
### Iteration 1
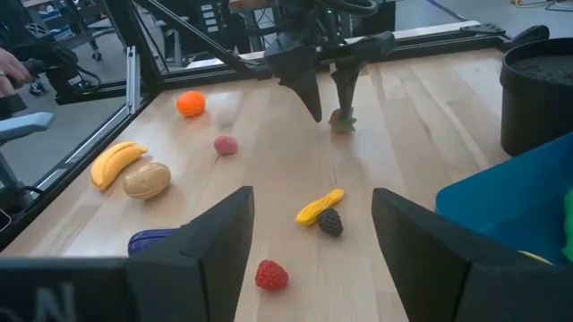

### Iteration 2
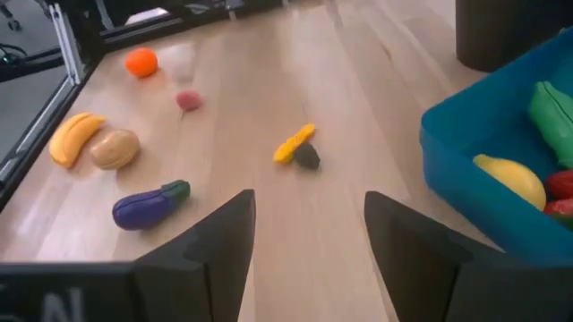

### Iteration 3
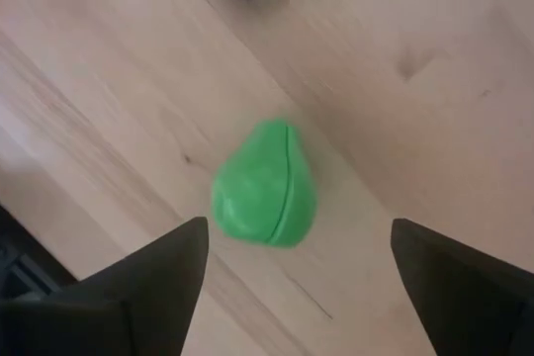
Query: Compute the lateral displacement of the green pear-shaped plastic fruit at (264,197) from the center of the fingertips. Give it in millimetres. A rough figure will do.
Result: left: 16
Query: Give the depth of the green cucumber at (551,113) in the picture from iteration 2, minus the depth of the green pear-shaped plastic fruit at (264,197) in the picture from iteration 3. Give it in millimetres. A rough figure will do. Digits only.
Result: 94
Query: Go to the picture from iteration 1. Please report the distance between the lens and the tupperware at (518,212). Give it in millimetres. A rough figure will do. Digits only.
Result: 258
